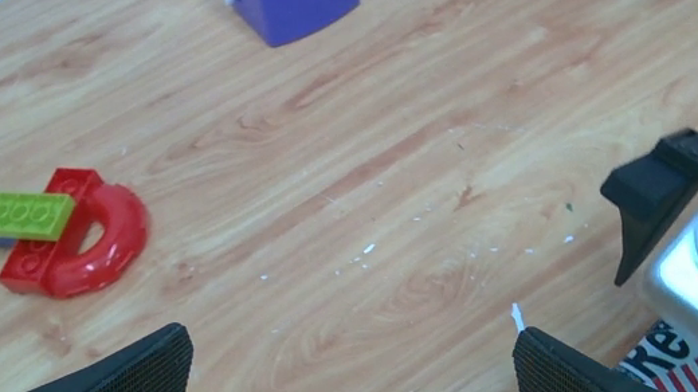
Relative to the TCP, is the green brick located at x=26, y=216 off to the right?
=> No.
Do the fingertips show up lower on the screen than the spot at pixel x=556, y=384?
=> No.
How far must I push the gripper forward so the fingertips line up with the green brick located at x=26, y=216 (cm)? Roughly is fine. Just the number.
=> 19
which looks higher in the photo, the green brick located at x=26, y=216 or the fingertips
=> The green brick located at x=26, y=216.
